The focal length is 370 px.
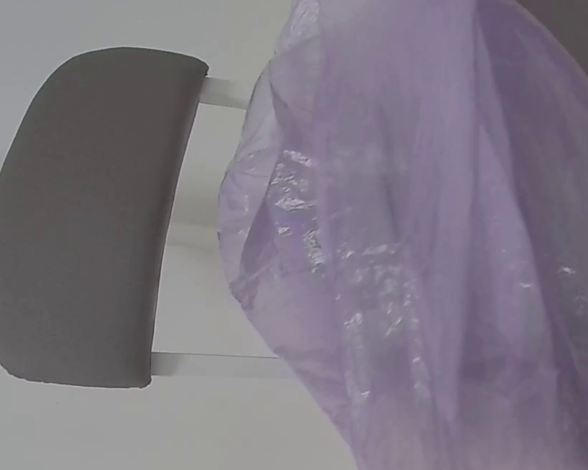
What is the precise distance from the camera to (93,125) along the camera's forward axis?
0.414 metres

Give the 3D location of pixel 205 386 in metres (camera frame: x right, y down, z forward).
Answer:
(-0.157, 0.244, 0.595)

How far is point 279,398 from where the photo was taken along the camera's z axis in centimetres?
63.3

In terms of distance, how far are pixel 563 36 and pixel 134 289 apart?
38.8cm

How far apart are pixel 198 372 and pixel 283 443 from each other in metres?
0.376

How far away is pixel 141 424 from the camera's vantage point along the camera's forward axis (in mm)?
578

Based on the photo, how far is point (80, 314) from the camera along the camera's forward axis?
0.350 m

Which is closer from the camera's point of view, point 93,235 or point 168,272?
point 93,235

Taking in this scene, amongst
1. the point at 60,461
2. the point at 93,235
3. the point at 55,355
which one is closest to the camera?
the point at 55,355

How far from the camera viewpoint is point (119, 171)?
40.3 cm

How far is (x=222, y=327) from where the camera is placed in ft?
1.944

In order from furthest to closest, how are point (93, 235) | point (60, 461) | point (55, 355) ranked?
point (60, 461) > point (93, 235) > point (55, 355)

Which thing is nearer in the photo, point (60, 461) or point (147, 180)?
point (147, 180)

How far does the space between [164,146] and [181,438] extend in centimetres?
47.9

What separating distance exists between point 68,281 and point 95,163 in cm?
12.5

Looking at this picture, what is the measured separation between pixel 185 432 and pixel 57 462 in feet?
0.814

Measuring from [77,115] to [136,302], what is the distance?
22.5cm

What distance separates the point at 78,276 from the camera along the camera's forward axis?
361mm

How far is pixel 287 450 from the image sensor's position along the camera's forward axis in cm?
65.3

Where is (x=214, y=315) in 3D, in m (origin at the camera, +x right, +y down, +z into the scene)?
(-0.127, 0.122, 0.588)

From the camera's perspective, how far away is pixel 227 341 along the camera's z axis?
1.958 feet

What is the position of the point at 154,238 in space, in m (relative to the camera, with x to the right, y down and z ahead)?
(-0.145, -0.001, 0.399)

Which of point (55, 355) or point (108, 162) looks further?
point (108, 162)
